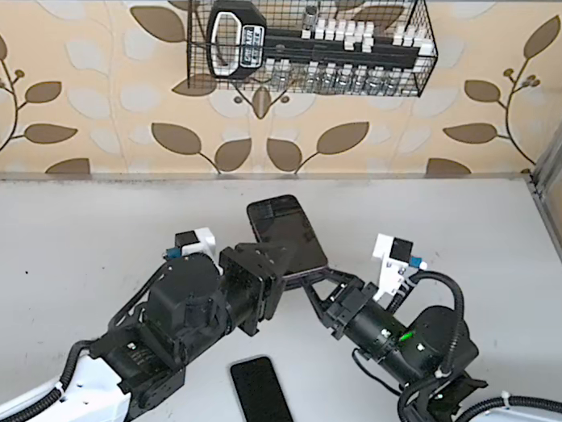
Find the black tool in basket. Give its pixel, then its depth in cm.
(239, 44), 85.3 cm
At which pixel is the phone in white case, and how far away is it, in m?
(265, 408), 0.903 m
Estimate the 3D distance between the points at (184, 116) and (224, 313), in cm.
60.1
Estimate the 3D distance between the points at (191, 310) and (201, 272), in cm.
3.8
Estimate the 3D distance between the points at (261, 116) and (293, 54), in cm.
29.8
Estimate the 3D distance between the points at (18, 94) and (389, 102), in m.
0.699
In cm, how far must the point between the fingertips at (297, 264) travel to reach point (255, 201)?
11.5
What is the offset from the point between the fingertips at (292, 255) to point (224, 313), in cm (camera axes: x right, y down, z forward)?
-8.5, 6.0, -10.0
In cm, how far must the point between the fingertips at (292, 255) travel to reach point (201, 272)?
19.7
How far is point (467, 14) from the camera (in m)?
0.985
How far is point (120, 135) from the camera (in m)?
1.187
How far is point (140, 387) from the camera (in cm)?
55.5
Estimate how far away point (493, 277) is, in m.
1.072
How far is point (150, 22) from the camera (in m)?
0.992
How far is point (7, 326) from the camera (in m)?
1.017
